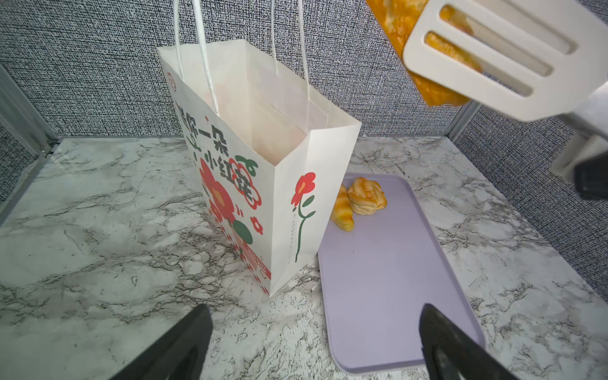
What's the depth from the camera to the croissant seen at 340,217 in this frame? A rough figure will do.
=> approx. 0.43m
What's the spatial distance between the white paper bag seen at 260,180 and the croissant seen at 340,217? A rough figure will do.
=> approx. 0.28m
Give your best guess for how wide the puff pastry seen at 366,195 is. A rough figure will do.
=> approx. 0.08m
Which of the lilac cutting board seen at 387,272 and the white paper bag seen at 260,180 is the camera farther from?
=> the lilac cutting board
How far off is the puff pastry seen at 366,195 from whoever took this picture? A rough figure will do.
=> approx. 0.46m
